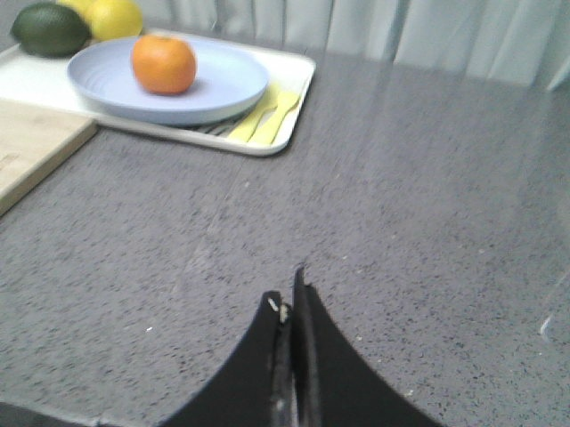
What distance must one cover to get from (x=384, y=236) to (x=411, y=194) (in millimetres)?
76

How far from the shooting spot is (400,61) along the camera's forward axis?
0.714 meters

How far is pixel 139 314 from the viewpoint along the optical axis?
11.32 inches

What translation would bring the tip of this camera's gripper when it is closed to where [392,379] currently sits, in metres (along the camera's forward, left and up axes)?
(0.152, -0.064, -0.075)

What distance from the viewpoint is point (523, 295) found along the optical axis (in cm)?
33.6

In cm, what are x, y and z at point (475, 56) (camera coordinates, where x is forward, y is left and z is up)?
(68.6, -29.9, 22.8)

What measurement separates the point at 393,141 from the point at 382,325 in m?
0.268

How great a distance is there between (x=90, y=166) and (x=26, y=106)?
4.53 inches

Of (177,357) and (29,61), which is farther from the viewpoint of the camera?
(29,61)

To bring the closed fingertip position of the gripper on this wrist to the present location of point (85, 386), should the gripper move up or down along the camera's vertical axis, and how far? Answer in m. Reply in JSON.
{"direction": "down", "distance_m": 0.070}

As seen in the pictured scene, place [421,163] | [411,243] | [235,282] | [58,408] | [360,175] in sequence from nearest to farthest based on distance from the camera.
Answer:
1. [58,408]
2. [235,282]
3. [411,243]
4. [360,175]
5. [421,163]

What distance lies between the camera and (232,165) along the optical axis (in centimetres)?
43.4

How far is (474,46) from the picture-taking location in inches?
26.68

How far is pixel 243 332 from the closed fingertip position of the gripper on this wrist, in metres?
0.178

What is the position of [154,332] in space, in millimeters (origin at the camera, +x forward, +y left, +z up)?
(278, 80, -81)

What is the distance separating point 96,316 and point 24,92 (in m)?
0.344

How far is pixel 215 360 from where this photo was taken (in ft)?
0.875

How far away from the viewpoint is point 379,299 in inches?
12.55

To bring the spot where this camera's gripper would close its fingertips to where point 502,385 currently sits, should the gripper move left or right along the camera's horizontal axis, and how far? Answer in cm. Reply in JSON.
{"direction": "right", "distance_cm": 13.4}

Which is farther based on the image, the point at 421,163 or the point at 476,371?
the point at 421,163

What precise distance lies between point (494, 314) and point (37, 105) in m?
0.465

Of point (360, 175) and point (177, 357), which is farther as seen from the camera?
point (360, 175)

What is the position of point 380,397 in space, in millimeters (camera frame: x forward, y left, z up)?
(67, -15, -30)

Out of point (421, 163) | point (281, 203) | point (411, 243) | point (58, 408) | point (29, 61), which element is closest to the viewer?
point (58, 408)

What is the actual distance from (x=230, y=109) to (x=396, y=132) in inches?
8.04

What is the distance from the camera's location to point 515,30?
644 mm

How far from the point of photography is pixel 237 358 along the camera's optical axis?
8.0 cm
